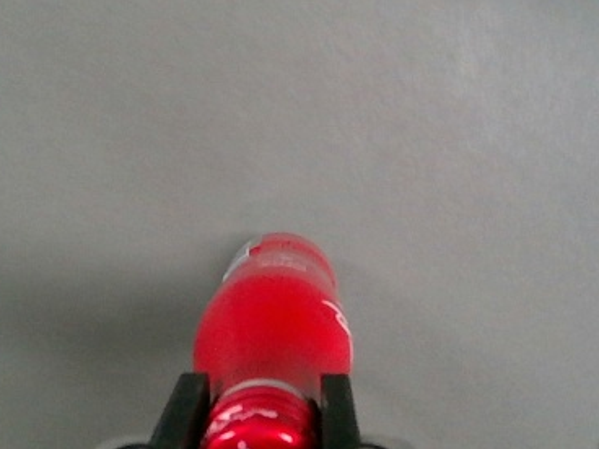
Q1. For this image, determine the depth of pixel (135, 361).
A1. 338 millimeters

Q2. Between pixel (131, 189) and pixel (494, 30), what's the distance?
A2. 210 millimeters

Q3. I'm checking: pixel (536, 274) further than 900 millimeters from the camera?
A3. no

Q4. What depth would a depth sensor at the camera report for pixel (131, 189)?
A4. 327 millimeters

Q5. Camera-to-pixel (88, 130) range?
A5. 322 millimeters

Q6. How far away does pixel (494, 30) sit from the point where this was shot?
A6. 329 millimeters

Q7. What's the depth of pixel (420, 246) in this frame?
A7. 339 millimeters

